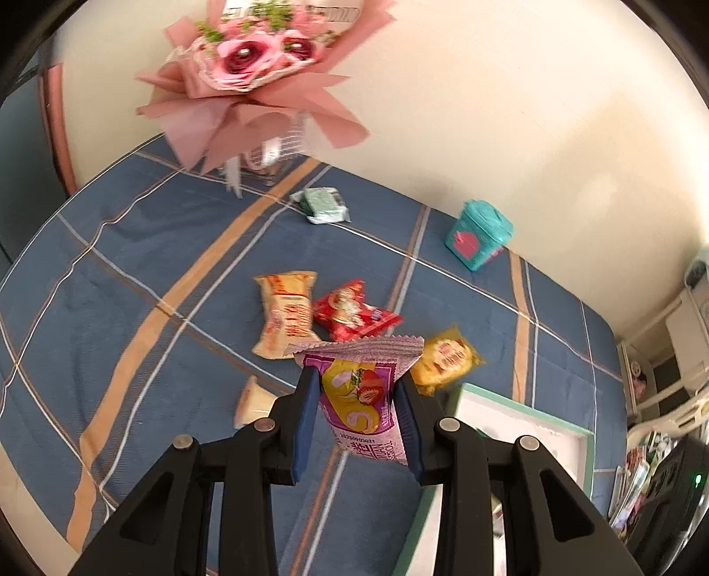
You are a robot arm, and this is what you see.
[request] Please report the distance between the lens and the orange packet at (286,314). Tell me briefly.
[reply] 240 mm or so.
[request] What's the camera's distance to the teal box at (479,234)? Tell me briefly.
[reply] The teal box at (479,234) sits about 359 mm away.
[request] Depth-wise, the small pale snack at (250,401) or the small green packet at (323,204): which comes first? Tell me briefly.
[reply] The small pale snack sits closer.
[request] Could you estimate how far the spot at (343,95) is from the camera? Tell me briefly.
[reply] 360 mm.
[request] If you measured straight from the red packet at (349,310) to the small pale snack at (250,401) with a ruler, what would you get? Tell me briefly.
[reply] 123 mm
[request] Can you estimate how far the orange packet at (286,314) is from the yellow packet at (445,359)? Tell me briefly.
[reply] About 156 mm.
